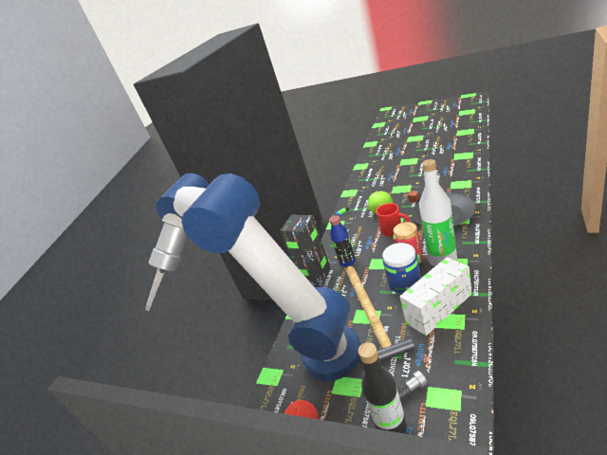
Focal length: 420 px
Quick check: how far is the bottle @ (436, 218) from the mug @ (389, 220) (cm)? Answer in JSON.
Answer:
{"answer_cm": 23.9}
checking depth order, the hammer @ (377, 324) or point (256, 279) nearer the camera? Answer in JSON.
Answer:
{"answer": "point (256, 279)"}
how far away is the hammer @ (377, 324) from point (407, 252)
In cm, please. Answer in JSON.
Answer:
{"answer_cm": 19.6}
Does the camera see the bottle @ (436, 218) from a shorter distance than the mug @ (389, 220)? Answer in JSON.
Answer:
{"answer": true}
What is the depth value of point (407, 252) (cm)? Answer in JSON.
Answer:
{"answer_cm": 106.1}
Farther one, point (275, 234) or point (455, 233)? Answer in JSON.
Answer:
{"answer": "point (275, 234)"}
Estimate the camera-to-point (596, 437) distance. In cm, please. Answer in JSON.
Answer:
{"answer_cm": 134.1}
